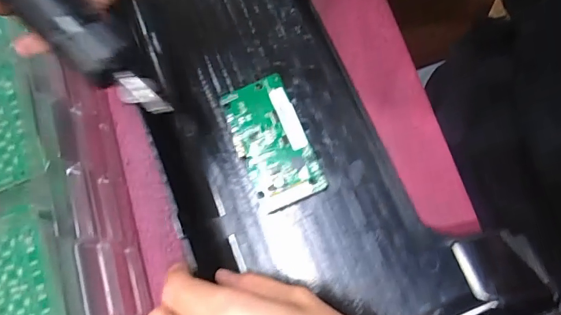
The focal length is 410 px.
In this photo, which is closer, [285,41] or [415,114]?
[415,114]

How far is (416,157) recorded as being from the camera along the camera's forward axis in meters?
0.28

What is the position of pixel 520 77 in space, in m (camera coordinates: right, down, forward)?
(0.236, -0.079, 0.387)

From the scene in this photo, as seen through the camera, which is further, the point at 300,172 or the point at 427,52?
the point at 427,52

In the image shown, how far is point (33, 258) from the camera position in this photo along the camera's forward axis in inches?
10.82

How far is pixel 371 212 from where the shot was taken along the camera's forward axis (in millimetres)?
277

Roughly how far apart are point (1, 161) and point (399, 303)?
286 millimetres

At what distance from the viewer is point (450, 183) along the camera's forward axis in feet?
0.89

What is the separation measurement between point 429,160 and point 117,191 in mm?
226

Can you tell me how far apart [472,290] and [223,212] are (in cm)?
17.2

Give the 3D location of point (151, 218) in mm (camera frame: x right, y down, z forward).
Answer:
(-93, 44, 309)

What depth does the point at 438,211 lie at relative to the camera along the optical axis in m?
0.27

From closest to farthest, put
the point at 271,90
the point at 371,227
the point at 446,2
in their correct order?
1. the point at 371,227
2. the point at 271,90
3. the point at 446,2

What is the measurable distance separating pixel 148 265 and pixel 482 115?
1.150ft

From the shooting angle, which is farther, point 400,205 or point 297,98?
point 297,98

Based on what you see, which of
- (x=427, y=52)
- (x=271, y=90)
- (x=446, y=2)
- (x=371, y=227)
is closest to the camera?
(x=371, y=227)

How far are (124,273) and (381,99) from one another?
0.22 meters

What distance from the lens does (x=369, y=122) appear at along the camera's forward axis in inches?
11.56

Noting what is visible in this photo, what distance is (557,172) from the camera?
1.258 ft

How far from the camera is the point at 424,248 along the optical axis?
10.44 inches

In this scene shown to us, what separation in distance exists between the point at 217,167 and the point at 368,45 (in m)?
0.15

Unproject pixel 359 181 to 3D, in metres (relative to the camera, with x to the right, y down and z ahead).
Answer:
(0.055, 0.017, 0.282)

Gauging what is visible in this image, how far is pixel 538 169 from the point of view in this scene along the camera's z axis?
1.295 feet
